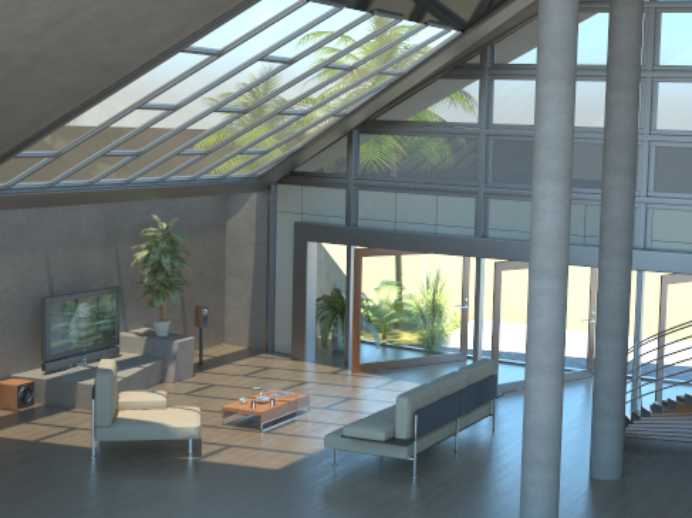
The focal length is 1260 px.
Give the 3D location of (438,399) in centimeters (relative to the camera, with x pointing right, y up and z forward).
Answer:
(108, -165, 1473)

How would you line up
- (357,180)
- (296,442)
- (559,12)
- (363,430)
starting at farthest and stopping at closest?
(357,180) > (296,442) > (363,430) > (559,12)

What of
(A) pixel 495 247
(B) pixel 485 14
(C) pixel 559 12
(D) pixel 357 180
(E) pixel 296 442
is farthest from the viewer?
(D) pixel 357 180

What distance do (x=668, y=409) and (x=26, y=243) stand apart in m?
9.25

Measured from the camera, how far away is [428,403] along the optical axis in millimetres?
14468

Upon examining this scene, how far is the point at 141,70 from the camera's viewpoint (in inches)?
536

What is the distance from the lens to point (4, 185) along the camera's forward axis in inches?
614

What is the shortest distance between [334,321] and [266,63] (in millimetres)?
7690

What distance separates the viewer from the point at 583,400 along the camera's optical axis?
1811 centimetres

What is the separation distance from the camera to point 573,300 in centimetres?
1940

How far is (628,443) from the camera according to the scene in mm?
15679

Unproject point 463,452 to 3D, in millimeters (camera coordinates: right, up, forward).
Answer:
(1430, -2345, 15231)

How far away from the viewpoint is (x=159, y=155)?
56.0ft

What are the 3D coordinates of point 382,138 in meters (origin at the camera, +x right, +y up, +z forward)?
(0.59, 1.90, 19.87)

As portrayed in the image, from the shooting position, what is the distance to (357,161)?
20.2m

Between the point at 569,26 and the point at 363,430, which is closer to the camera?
the point at 569,26

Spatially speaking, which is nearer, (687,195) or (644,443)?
(644,443)

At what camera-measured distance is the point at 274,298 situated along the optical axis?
2158 centimetres

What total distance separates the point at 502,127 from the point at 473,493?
6.85 meters

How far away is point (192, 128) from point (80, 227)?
3.23 metres

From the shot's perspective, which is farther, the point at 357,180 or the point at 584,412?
the point at 357,180

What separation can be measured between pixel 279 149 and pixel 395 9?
16.1ft

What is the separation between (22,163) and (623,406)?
7451mm
